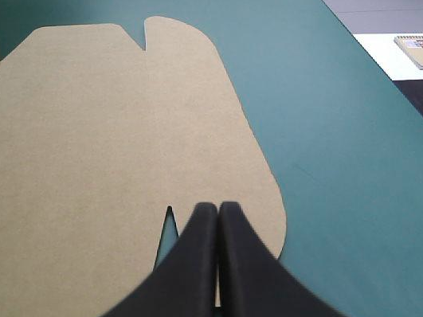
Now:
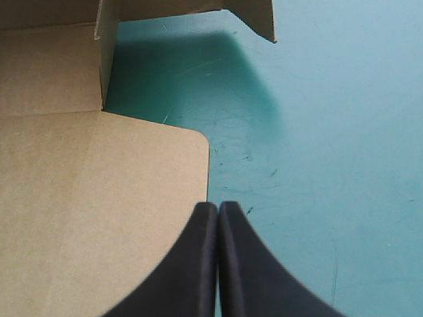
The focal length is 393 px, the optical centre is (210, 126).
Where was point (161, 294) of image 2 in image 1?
on the gripper
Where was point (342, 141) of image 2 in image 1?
hidden
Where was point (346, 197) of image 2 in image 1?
hidden
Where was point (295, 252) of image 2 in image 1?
hidden
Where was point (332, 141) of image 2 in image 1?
hidden
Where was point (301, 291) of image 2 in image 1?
on the gripper
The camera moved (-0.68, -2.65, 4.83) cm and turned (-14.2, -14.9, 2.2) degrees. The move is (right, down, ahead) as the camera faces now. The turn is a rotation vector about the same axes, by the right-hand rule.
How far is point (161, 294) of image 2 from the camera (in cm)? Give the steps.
Match in image 1: it moves with the camera, so can't triangulate
Estimated depth ≈ 7.2 cm
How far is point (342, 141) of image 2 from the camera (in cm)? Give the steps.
Match in image 1: hidden, so can't triangulate
Estimated depth ≈ 28.9 cm
